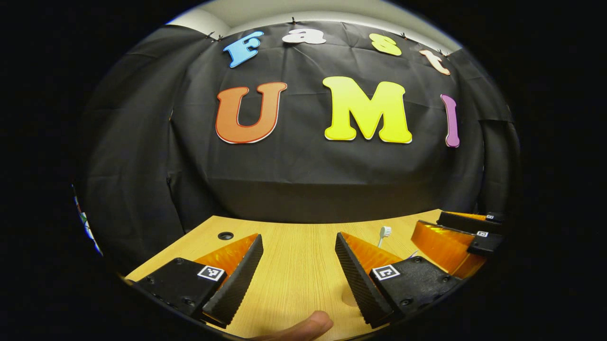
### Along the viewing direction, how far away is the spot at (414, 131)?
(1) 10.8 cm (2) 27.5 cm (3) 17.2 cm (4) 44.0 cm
(4) 44.0 cm

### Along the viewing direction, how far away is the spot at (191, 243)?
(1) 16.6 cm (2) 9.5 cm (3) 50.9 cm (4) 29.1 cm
(4) 29.1 cm

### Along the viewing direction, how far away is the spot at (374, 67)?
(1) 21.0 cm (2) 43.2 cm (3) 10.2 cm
(2) 43.2 cm

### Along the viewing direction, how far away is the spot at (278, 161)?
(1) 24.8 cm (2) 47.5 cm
(2) 47.5 cm

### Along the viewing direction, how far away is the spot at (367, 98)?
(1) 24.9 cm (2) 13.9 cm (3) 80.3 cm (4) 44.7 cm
(4) 44.7 cm

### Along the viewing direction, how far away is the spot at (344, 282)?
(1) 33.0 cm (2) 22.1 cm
(2) 22.1 cm

